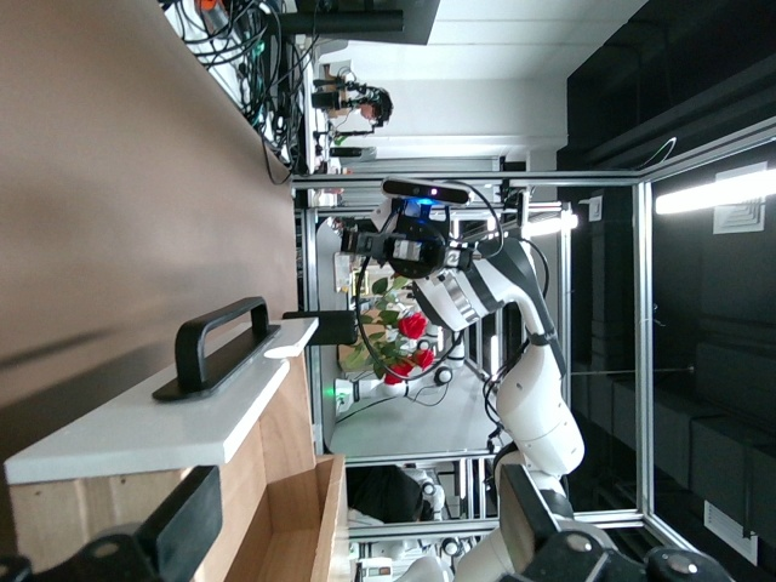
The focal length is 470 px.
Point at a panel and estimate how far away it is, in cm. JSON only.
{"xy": [159, 426], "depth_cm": 20.1}
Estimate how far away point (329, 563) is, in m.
0.330
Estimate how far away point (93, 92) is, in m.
0.415
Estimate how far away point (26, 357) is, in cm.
32.4
